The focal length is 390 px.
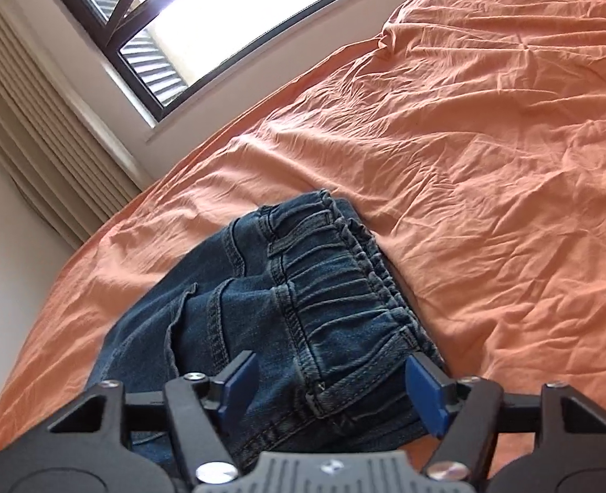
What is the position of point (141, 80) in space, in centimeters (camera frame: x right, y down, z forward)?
(-77.9, -78.9, 162.2)

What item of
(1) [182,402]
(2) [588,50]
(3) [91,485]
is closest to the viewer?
(3) [91,485]

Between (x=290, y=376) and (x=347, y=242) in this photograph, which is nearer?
(x=290, y=376)

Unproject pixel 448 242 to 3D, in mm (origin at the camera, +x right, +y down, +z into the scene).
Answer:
(92, -3, 236)

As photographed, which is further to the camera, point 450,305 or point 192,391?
point 450,305

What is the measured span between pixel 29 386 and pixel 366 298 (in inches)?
25.32

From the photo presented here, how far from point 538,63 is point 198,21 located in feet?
5.440

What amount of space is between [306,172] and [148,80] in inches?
63.30

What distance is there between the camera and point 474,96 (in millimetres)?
342

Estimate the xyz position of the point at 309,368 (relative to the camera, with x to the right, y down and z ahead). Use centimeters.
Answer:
(0.3, 6.1, 18.8)

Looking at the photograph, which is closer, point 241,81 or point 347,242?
point 347,242

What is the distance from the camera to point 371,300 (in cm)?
20.7

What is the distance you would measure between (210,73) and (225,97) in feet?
0.550

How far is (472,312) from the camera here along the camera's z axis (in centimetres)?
18.6

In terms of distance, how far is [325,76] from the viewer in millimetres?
816

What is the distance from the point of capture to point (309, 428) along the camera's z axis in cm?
17.3

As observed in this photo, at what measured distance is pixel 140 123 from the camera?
163.8cm

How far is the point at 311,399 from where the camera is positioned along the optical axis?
17.6 centimetres

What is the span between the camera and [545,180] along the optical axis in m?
0.221

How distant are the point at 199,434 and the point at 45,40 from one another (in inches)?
82.10

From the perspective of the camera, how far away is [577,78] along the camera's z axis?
27.7 cm

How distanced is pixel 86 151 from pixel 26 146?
34.9 centimetres

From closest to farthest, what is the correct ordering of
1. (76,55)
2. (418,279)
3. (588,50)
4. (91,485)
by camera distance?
1. (91,485)
2. (418,279)
3. (588,50)
4. (76,55)
